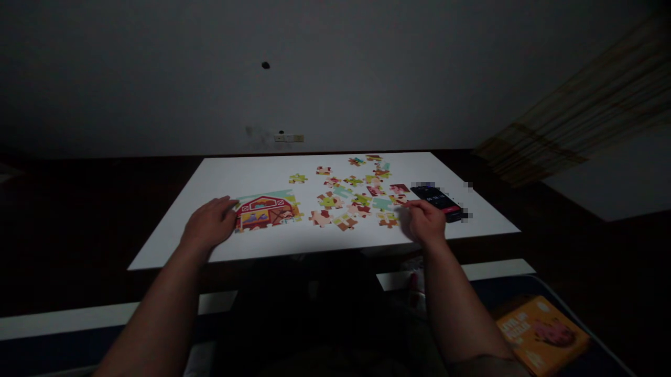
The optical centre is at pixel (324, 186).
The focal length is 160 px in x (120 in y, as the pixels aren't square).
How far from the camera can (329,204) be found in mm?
452

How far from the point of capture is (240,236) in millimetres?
375

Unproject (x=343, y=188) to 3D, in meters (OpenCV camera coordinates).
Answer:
(0.058, 0.008, 0.498)

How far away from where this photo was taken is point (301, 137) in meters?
1.380

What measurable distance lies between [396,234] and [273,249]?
290mm

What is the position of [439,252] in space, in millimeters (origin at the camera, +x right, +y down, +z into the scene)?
(224, 170, 317)

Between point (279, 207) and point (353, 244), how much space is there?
0.225 meters

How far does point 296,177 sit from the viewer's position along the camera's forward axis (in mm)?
528

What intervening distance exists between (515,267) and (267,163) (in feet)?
3.621

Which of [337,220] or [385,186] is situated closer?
[337,220]

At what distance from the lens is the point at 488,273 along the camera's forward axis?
1.981 feet

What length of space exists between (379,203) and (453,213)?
0.649ft

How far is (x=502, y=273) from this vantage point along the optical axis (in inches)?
23.79

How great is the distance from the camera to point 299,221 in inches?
16.13

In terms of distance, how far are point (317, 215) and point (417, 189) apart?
32.8 cm

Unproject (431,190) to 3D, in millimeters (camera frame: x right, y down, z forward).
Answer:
(331, 15, 501)

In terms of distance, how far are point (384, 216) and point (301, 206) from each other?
0.740 ft

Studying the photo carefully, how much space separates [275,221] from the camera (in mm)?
407

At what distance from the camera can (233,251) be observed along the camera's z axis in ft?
1.127
